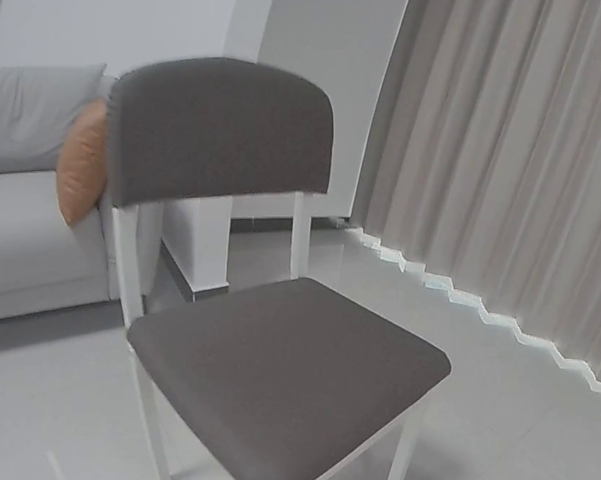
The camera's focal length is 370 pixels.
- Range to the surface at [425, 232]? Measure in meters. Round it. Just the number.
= 2.0
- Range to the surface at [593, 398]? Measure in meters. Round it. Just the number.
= 1.1
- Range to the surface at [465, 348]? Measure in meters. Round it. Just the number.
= 1.4
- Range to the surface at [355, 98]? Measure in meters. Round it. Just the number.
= 2.2
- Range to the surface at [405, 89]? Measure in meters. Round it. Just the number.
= 2.1
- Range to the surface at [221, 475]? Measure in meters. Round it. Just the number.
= 0.8
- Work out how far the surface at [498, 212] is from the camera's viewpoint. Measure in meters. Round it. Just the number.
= 1.6
